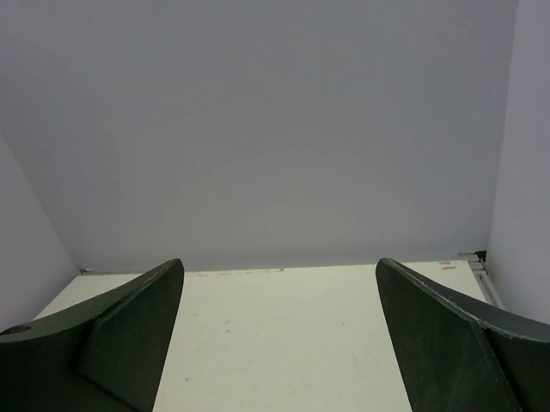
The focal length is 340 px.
What's the distance from my viewpoint to the point at [241, 99]? 0.723m
distance from camera to the point at [421, 65]? 0.638m
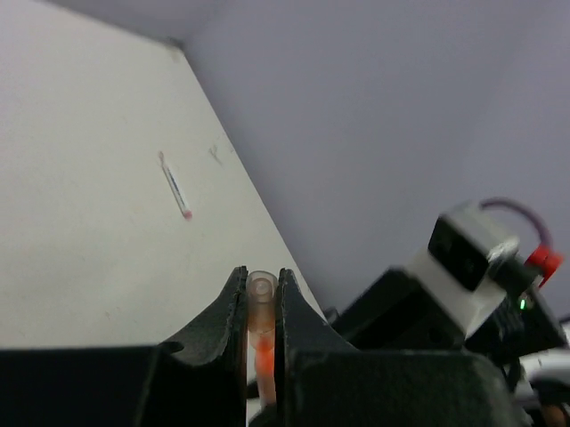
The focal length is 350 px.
What's the distance from my viewpoint to the point at [77, 170]? 0.405m
distance from camera to the point at [166, 173]? 0.534m
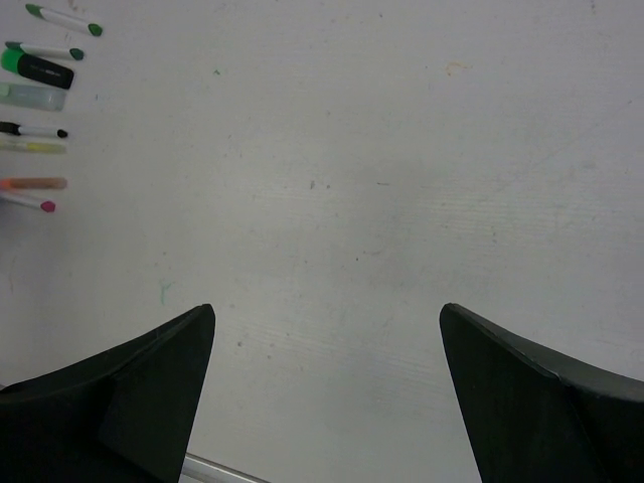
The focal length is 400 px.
What's the distance from my viewpoint to the point at [573, 448]? 0.069m
distance from camera to the point at [534, 243]? 0.289m
